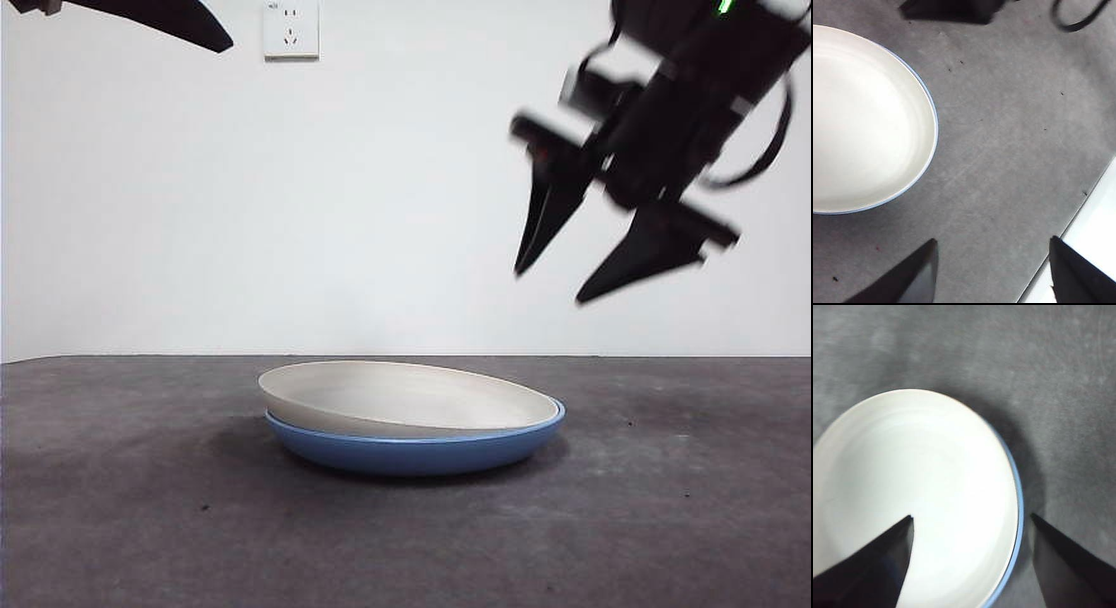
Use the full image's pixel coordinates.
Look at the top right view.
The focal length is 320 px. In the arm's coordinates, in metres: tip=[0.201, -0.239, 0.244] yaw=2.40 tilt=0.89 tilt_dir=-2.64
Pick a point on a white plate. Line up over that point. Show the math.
White plate: at (834, 116)
Spot straight below the gripper: (909, 299)
Gap right in the image ≈ -0.097 m
Gap up in the image ≈ 0.162 m
Image right, in the arm's axes = (cos(yaw), sin(yaw)) = (cos(2.40), sin(2.40)) = (-0.737, 0.675)
Image up, in the arm's axes = (-sin(yaw), cos(yaw)) = (-0.675, -0.737)
Move = gap right × image right + gap up × image up = -0.097 × (-0.737, 0.675) + 0.162 × (-0.675, -0.737) = (-0.038, -0.185) m
New position = tip + move = (0.201, -0.239) + (-0.038, -0.185) = (0.163, -0.424) m
Length of the move = √((-0.038)² + (-0.185)²) = 0.189 m
Lined up before the move (within 0.02 m)? 0.189 ≥ 0.02, so no
